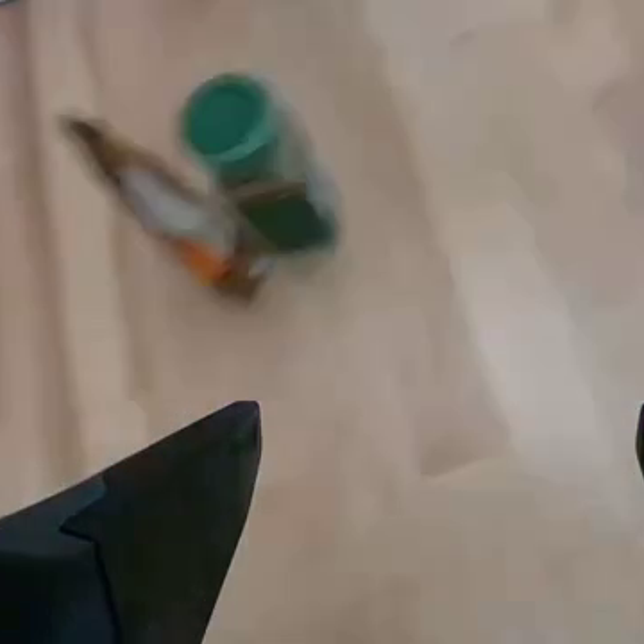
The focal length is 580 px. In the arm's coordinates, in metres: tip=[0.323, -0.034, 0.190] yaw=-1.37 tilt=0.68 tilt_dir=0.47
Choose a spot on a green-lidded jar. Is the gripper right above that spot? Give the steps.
Green-lidded jar: at (245, 140)
Spot straight below the gripper: (499, 469)
Gap right in the image ~ -0.091 m
Gap up in the image ~ 0.129 m
Image right, in the arm's axes = (cos(yaw), sin(yaw)) = (cos(-1.37), sin(-1.37)) = (0.199, -0.980)
Image up, in the arm's axes = (-sin(yaw), cos(yaw)) = (0.980, 0.199)
Move = gap right * image right + gap up * image up = -0.091 * (0.199, -0.980) + 0.129 * (0.980, 0.199) = (0.108, 0.115) m
Goal = tip + move = (0.323, -0.034) + (0.108, 0.115) = (0.431, 0.081) m
Distance to move = sqrt(0.108**2 + 0.115**2) = 0.158 m
Lined up (within 0.02 m)? 0.158 >= 0.02, so no
